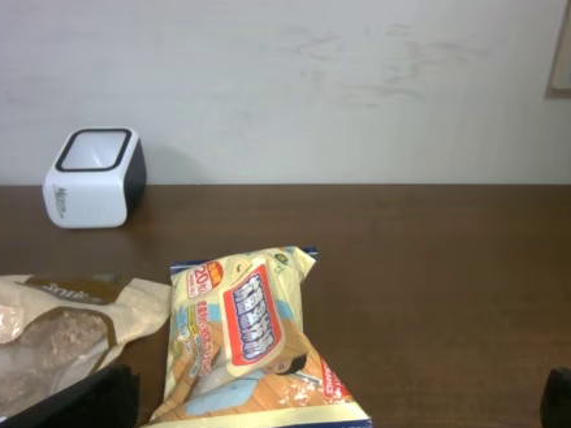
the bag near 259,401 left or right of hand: left
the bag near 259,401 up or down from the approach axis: down
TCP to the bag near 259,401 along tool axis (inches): 4
